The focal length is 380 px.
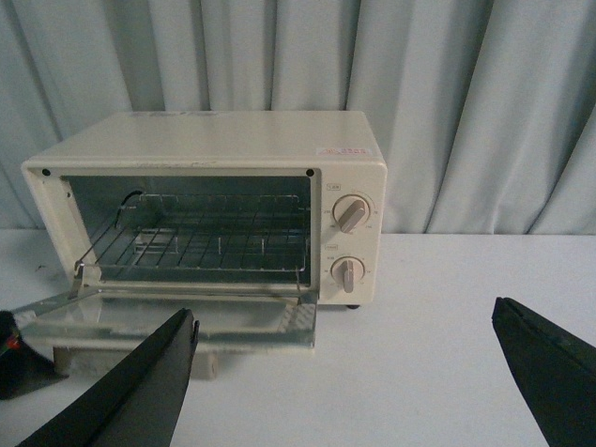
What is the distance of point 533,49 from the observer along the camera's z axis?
46.0cm

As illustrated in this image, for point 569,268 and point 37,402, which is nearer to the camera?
point 37,402

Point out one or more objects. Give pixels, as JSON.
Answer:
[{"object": "oven", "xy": [222, 139]}]

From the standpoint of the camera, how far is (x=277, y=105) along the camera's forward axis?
0.525 metres

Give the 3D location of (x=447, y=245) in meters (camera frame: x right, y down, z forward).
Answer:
(0.246, 0.036, 0.613)

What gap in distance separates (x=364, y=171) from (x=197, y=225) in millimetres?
309

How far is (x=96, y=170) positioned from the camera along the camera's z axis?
1.209 ft

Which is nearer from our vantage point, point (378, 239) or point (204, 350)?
point (204, 350)

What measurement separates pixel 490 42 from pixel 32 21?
56.7 cm

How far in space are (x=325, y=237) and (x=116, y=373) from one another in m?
0.328

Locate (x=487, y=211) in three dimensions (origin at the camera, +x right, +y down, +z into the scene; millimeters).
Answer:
(309, -19, 607)

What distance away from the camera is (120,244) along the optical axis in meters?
0.486

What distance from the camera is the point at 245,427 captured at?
1.136 ft

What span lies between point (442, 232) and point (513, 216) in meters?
0.117

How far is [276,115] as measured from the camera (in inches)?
19.86

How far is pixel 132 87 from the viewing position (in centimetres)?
53.3

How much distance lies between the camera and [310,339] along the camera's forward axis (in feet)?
1.047

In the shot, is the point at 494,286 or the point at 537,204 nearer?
the point at 494,286
